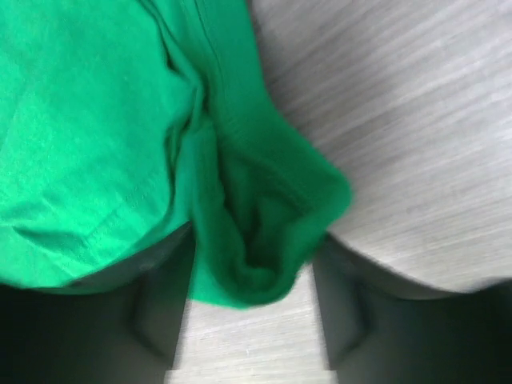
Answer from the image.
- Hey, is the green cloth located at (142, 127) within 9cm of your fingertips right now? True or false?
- true
